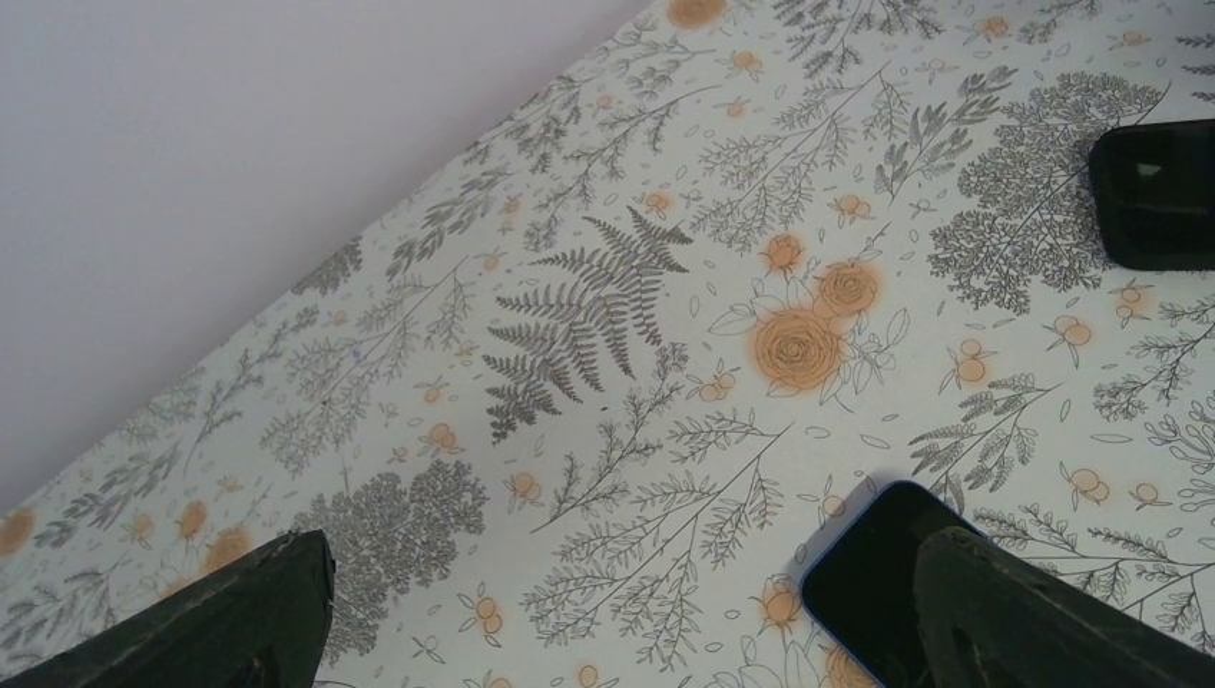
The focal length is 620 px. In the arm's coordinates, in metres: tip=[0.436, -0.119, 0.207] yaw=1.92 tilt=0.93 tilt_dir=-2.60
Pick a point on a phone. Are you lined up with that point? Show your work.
Phone: at (1149, 158)
Where the gripper would land, going straight down: (741, 624)
Error right in the picture ~ 0.210 m
Error up in the picture ~ 0.195 m
Picture right, in the arm's axes = (cos(yaw), sin(yaw)) = (cos(1.92), sin(1.92)) = (-0.342, 0.940)
Picture up, in the arm's axes = (-sin(yaw), cos(yaw)) = (-0.940, -0.342)
Move = error right * picture right + error up * picture up = 0.210 * (-0.342, 0.940) + 0.195 * (-0.940, -0.342) = (-0.255, 0.131) m
Goal = tip + move = (0.436, -0.119) + (-0.255, 0.131) = (0.181, 0.012) m
Length of the move = sqrt((-0.255)**2 + 0.131**2) = 0.287 m
Lined up (within 0.02 m)? 0.287 >= 0.02, so no
